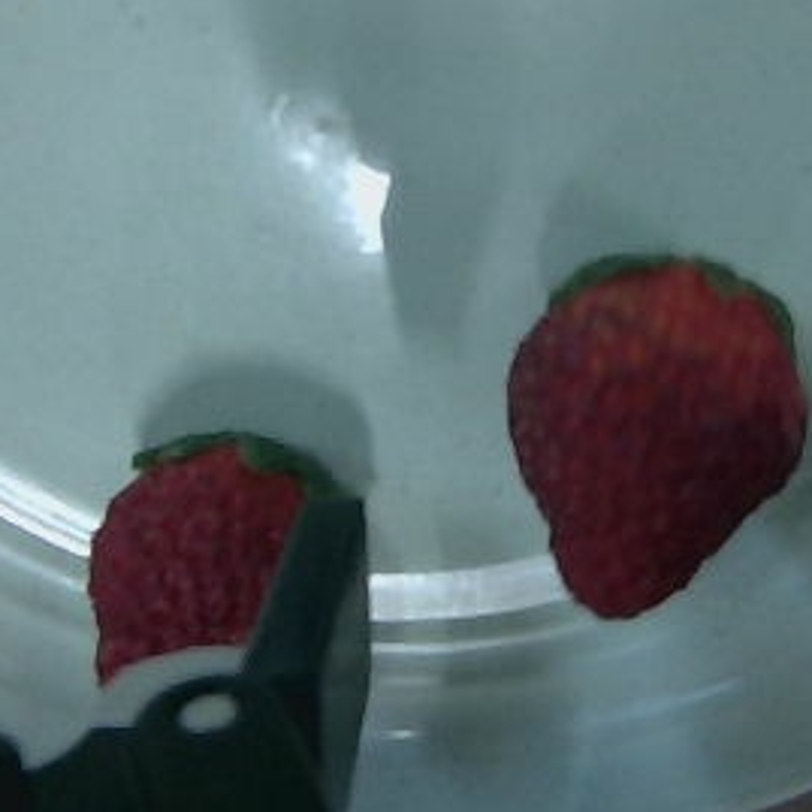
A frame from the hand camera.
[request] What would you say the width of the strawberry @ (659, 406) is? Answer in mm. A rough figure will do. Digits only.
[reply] 34
